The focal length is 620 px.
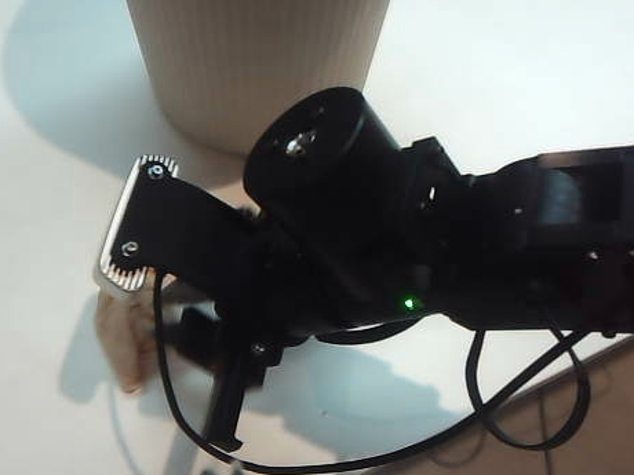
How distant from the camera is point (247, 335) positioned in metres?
0.328

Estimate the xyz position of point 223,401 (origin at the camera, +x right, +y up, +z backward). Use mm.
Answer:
(-47, -84, -316)

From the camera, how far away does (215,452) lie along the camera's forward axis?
0.384 metres

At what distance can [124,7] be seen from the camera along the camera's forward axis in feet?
2.010

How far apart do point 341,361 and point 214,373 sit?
0.132m

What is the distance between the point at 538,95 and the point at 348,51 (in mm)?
227

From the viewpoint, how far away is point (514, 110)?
0.576 meters

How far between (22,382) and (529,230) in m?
0.344

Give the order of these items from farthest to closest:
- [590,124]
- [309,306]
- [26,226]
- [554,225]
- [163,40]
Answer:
[590,124], [26,226], [163,40], [309,306], [554,225]

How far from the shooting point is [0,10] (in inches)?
23.56

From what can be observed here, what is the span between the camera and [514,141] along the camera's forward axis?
55.7 cm

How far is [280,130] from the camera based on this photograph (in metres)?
0.265

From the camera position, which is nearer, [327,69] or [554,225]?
[554,225]

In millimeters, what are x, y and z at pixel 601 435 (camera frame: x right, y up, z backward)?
(530, -371, -1200)

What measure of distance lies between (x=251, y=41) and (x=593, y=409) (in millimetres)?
1096

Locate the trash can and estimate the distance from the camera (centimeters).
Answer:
[261,36], 40.2 centimeters

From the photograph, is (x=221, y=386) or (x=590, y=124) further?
(x=590, y=124)

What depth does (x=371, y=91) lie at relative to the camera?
1.891 feet
